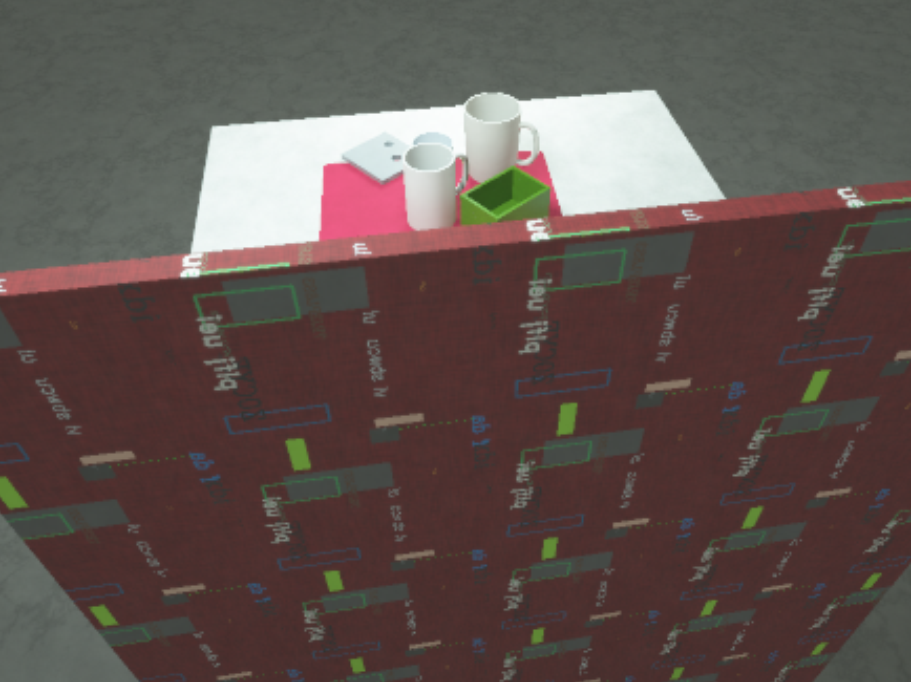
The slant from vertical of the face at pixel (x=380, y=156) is 88 deg.
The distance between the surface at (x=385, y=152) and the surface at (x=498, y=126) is 9 inches.
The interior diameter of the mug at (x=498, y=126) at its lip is 3 inches.
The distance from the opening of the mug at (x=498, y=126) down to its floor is 5 inches.
